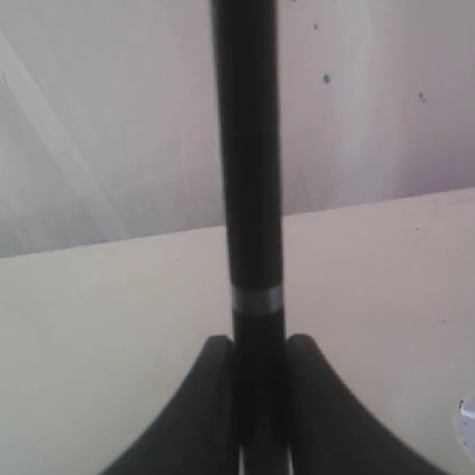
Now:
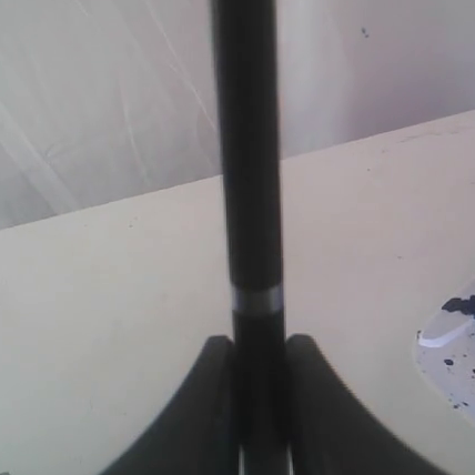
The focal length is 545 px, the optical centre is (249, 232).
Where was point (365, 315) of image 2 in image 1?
[406, 377]
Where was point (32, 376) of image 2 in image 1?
[74, 400]
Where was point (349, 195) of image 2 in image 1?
[395, 253]
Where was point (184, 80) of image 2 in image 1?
hidden
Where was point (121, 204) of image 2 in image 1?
[170, 238]
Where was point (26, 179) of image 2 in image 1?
[82, 205]
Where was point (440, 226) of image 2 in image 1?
out of view
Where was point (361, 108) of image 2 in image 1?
[412, 167]
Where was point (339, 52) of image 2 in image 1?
[395, 113]
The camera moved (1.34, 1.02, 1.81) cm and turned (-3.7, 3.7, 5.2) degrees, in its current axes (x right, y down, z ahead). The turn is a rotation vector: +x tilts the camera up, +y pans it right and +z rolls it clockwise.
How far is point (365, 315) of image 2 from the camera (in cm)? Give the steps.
In image 1: (406, 377)
Lens distortion: small
Corrected for the turn = (406, 377) rotated by (3.7, -3.7, -5.2) degrees = (377, 325)
Disparity in x = 377 - 365 = 12 px
Pixels from centre = 377 - 249 = 128 px
Depth = (focal length * move right - pixels from centre * move ahead) / disparity = (545 * 1.34 - 128 * 1.81) / 12 = (730.3 - 231.68) / 12 = 498.62 / 12 = 41.6 cm
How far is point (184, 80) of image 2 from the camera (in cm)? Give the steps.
In image 1: hidden, so can't triangulate
Estimated depth: about 75.6 cm
